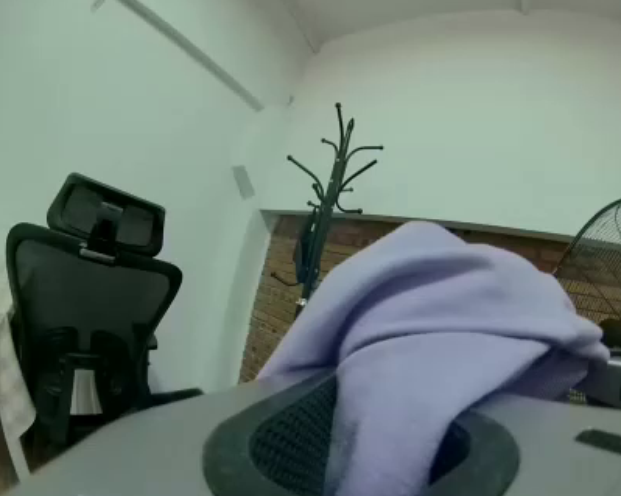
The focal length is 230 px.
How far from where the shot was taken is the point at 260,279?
160.2cm

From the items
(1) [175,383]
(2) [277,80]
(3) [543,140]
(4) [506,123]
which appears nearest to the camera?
(3) [543,140]

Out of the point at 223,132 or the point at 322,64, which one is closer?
the point at 223,132

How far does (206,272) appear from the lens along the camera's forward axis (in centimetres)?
143.6

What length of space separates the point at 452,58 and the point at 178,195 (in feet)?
5.807

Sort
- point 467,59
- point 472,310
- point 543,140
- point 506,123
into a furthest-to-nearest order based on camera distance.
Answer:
1. point 467,59
2. point 506,123
3. point 543,140
4. point 472,310

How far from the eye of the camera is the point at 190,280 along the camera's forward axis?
1364mm

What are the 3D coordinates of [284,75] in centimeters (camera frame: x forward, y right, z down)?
(161.8, -24.2, -134.2)

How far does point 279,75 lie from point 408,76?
0.974 metres

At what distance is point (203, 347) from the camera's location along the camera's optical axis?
1.430 metres

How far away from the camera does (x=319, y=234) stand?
852mm

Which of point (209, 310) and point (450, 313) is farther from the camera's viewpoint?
point (209, 310)

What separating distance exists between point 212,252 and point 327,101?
126.2 centimetres

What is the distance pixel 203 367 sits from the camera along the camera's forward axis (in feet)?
4.706

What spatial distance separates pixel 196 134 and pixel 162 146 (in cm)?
22.7

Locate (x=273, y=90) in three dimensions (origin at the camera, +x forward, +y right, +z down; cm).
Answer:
(157.4, -30.4, -115.8)

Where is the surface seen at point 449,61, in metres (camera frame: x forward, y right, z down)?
(1.010, 0.760, -1.110)

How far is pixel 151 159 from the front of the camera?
112.9 centimetres

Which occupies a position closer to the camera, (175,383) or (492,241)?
(492,241)

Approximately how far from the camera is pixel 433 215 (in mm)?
889

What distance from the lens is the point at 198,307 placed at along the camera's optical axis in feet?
4.614

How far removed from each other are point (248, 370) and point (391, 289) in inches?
64.82

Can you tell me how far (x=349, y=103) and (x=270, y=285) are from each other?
128.6cm
